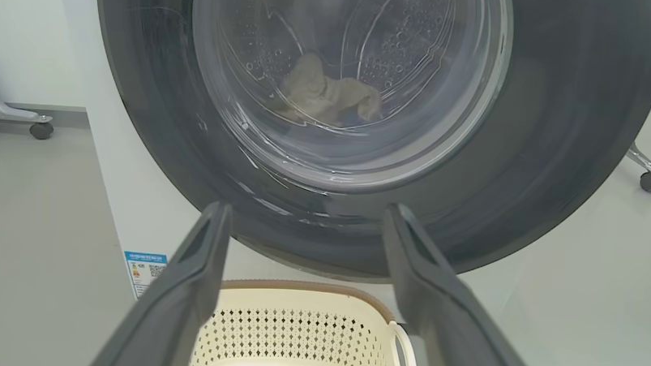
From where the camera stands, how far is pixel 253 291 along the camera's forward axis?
55.0 cm

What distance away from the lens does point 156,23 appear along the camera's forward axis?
389 mm

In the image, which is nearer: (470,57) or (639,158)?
(470,57)

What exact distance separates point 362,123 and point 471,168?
0.139m

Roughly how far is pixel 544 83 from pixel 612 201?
2.914ft

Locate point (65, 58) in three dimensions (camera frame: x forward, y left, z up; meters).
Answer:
(1.132, 0.793, 0.376)

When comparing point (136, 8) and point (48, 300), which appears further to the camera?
point (48, 300)

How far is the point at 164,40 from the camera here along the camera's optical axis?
402 millimetres

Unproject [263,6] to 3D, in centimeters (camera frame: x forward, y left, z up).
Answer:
(42.4, 6.9, 19.6)

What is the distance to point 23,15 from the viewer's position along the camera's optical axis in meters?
1.068

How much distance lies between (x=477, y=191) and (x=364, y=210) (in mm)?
123

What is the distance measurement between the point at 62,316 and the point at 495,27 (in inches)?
29.86

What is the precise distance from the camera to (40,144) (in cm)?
111.4

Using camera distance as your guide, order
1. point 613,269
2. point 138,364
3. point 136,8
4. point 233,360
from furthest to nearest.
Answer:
point 613,269
point 233,360
point 136,8
point 138,364

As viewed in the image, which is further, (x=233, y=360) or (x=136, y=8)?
(x=233, y=360)

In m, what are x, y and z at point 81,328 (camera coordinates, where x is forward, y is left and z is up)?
(0.629, 0.395, -0.236)

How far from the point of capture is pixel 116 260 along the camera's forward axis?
0.755m

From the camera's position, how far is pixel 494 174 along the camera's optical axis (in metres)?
0.419

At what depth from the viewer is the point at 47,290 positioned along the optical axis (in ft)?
2.243

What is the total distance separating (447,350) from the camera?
0.068 meters

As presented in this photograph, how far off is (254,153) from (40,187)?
77.9 centimetres

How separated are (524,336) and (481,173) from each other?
0.398m

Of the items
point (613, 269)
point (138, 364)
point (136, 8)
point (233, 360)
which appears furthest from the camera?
point (613, 269)
